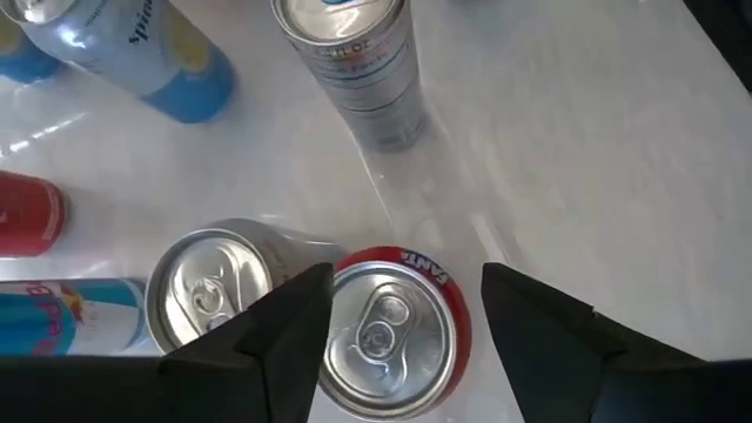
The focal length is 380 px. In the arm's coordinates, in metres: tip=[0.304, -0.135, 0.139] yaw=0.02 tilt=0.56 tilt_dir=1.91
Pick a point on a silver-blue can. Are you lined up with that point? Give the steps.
Silver-blue can: at (132, 40)
Where the gripper would land: (423, 281)
Gap right in the picture ≈ -0.156 m
Gap up in the picture ≈ 0.130 m
Picture right, in the arm's axes = (cos(yaw), sin(yaw)) = (cos(0.02), sin(0.02)) = (1.000, 0.020)
Picture up, in the arm's axes = (-sin(yaw), cos(yaw)) = (-0.020, 1.000)
Move = gap right × picture right + gap up × picture up = -0.156 × (1.000, 0.020) + 0.130 × (-0.020, 1.000) = (-0.159, 0.127) m
Goal = tip + move = (0.304, -0.135) + (-0.159, 0.127) = (0.145, -0.008) m
Distance to move = √((-0.159)² + 0.127²) = 0.203 m
Lined up (within 0.02 m)? 0.203 ≥ 0.02, so no
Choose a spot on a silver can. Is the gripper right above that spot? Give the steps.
Silver can: at (350, 37)
Where the gripper would land: (423, 281)
Gap right in the picture ≈ -0.024 m
Gap up in the picture ≈ 0.094 m
Picture right, in the arm's axes = (cos(yaw), sin(yaw)) = (cos(0.02), sin(0.02)) = (1.000, 0.020)
Picture up, in the arm's axes = (-sin(yaw), cos(yaw)) = (-0.020, 1.000)
Move = gap right × picture right + gap up × picture up = -0.024 × (1.000, 0.020) + 0.094 × (-0.020, 1.000) = (-0.026, 0.094) m
Goal = tip + move = (0.304, -0.135) + (-0.026, 0.094) = (0.278, -0.041) m
Distance to move = √((-0.026)² + 0.094²) = 0.098 m
Lined up (within 0.02 m)? 0.098 ≥ 0.02, so no
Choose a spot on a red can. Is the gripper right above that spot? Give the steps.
Red can: at (32, 201)
Where the gripper would land: (423, 281)
Gap right in the picture ≈ -0.299 m
Gap up in the picture ≈ 0.061 m
Picture right, in the arm's axes = (cos(yaw), sin(yaw)) = (cos(0.02), sin(0.02)) = (1.000, 0.020)
Picture up, in the arm's axes = (-sin(yaw), cos(yaw)) = (-0.020, 1.000)
Move = gap right × picture right + gap up × picture up = -0.299 × (1.000, 0.020) + 0.061 × (-0.020, 1.000) = (-0.300, 0.055) m
Goal = tip + move = (0.304, -0.135) + (-0.300, 0.055) = (0.004, -0.080) m
Distance to move = √((-0.300)² + 0.055²) = 0.305 m
Lined up (within 0.02 m)? 0.305 ≥ 0.02, so no
